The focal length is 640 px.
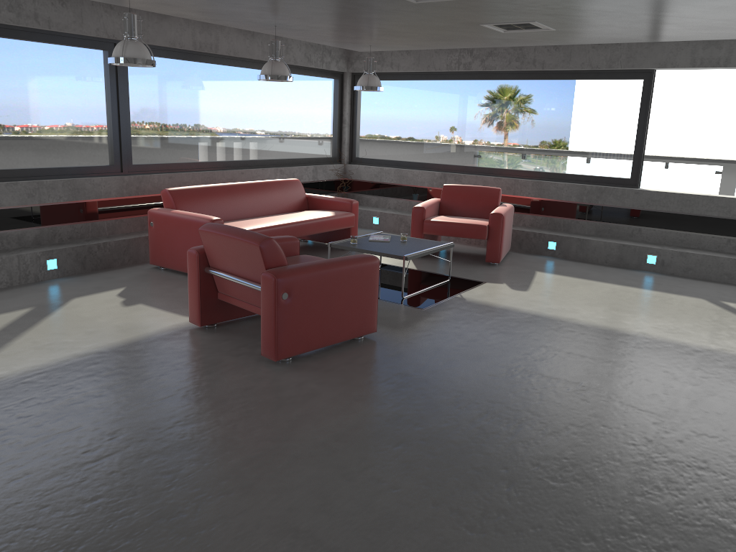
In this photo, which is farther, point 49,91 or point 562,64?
point 562,64

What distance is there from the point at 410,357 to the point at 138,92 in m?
4.95

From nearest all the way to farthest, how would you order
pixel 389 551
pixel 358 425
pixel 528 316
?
pixel 389 551
pixel 358 425
pixel 528 316

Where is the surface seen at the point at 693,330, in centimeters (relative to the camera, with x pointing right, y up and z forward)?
(288, -48, 565)

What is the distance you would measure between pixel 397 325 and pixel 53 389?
8.82 feet

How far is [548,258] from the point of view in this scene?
28.0ft

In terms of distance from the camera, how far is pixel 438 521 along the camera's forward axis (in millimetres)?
2789

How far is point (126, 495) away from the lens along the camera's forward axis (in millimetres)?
2888

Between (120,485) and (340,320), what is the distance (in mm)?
2151

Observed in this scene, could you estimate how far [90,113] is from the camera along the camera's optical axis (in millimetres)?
7060

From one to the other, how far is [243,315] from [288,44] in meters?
5.33

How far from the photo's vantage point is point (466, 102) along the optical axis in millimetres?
9581

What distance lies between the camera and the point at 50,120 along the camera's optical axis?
6710 millimetres

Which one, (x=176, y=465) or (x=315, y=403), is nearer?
(x=176, y=465)

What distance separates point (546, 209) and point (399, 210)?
7.89 ft

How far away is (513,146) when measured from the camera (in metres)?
9.29

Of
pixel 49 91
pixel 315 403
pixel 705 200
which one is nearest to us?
pixel 315 403

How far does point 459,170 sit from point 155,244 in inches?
190

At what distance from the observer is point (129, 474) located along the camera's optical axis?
3.05 meters

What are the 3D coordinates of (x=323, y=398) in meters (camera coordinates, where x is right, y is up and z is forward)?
(-0.28, -0.76, 3.97)

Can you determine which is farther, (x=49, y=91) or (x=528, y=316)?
(x=49, y=91)

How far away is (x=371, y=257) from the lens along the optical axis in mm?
4955

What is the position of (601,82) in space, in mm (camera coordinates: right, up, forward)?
(3093, 2568, 8452)
